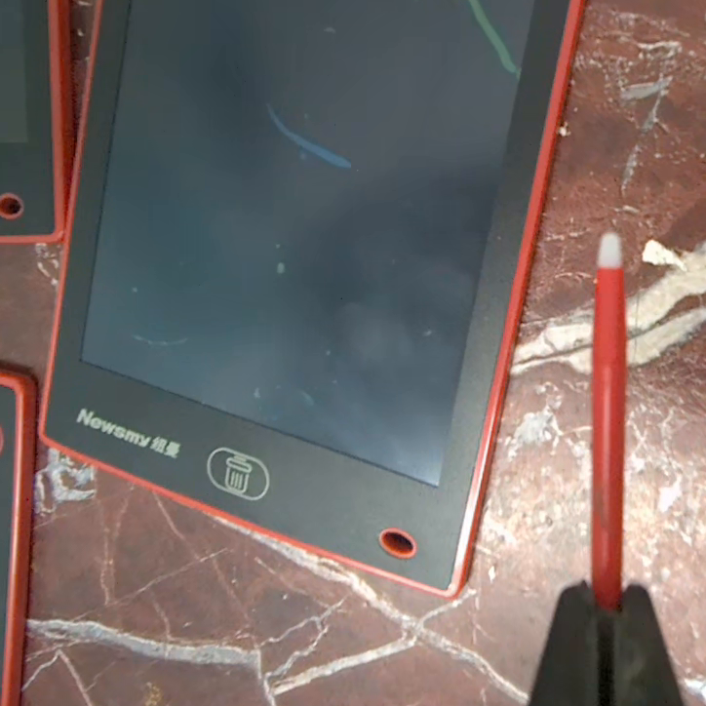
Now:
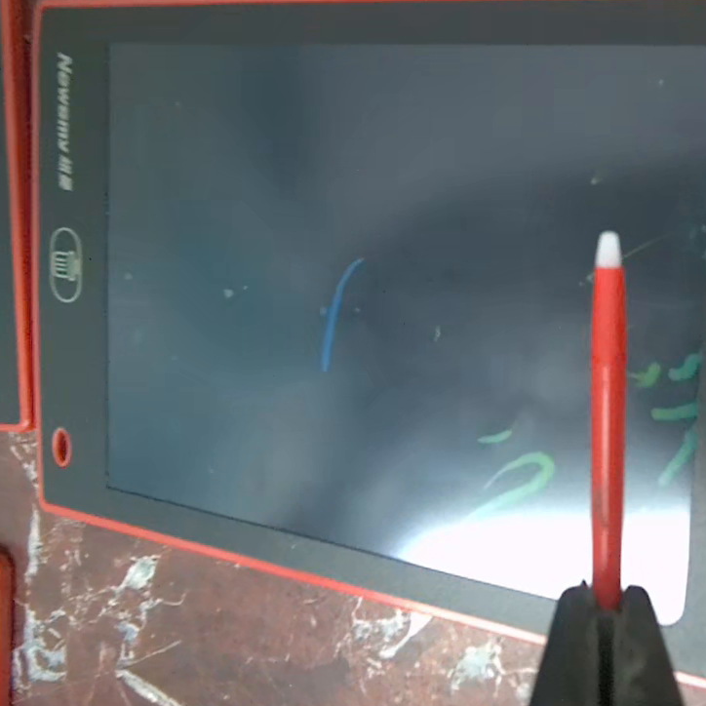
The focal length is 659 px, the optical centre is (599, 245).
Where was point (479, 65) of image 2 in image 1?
out of view
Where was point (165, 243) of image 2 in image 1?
[219, 38]
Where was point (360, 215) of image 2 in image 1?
[427, 0]
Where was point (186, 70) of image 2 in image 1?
out of view
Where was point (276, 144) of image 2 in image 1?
out of view
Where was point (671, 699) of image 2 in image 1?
on the gripper
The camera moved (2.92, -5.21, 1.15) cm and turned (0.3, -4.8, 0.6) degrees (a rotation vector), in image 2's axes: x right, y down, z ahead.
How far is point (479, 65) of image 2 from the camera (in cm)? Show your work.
Match in image 1: out of view, so can't triangulate
Depth by eye ≈ 15.5 cm
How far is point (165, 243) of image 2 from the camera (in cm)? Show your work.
Match in image 1: (219, 38)
Lens distortion: small, but non-square pixels can throw off triangulation
Depth by eye ≈ 18.5 cm
